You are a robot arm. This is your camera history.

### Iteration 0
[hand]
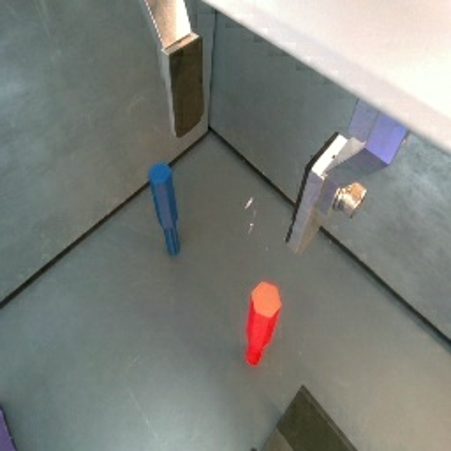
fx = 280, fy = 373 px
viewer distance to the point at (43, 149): 319 millimeters
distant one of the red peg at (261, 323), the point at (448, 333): The point at (448, 333)

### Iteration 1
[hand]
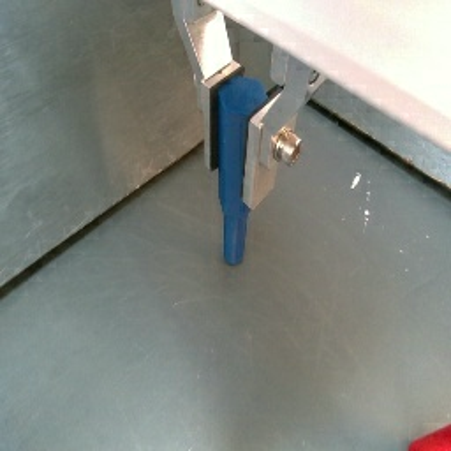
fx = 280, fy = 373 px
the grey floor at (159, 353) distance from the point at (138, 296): 35 millimeters

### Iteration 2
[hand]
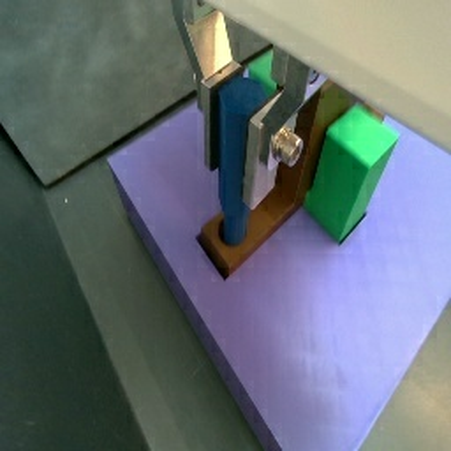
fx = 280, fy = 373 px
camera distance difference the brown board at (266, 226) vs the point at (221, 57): 61 millimeters
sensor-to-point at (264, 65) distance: 197 millimeters
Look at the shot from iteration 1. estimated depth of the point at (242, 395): 158 millimeters
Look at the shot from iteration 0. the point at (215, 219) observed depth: 367 millimeters
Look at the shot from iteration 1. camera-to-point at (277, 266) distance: 199 millimeters
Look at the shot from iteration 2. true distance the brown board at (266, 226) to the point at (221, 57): 90 millimeters
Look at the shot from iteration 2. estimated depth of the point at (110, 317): 228 millimeters
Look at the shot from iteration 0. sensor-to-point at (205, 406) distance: 264 millimeters
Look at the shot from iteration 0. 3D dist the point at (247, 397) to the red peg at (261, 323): 91 millimeters
